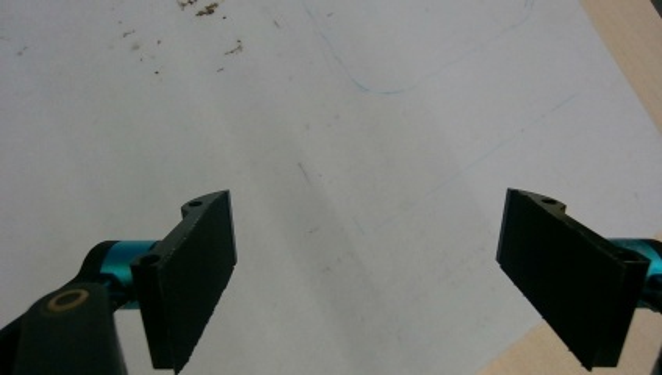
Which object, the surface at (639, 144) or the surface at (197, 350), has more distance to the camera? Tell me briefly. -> The surface at (639, 144) is deeper.
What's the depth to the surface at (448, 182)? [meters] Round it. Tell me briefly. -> About 0.25 meters.
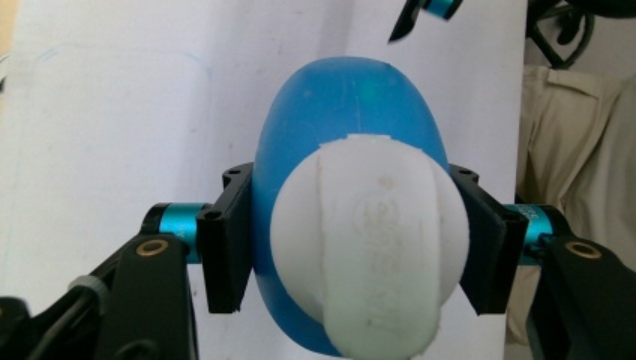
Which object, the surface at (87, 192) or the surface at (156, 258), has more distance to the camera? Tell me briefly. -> The surface at (87, 192) is deeper.
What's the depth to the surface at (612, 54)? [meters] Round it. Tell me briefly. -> About 0.87 meters.
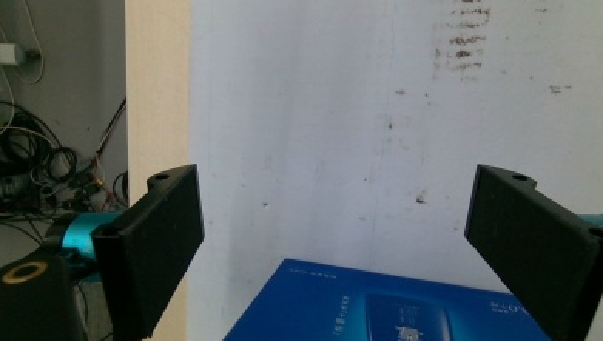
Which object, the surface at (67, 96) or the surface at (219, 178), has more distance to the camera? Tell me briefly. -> The surface at (67, 96) is deeper.
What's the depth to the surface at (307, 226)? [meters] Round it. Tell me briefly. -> About 0.35 meters.
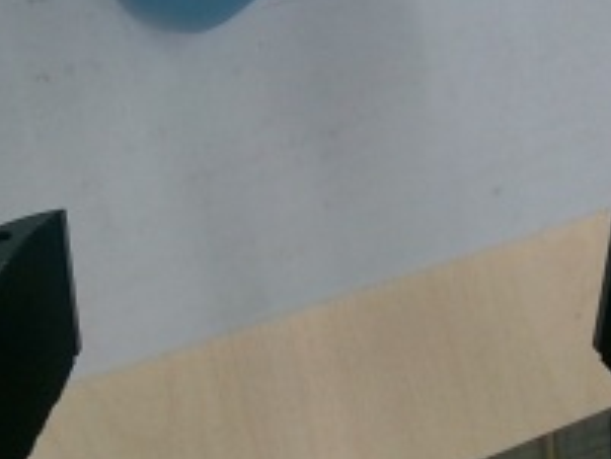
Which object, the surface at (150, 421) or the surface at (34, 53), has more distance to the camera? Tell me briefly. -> The surface at (150, 421) is deeper.
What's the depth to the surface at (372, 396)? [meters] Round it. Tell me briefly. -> About 0.31 meters.
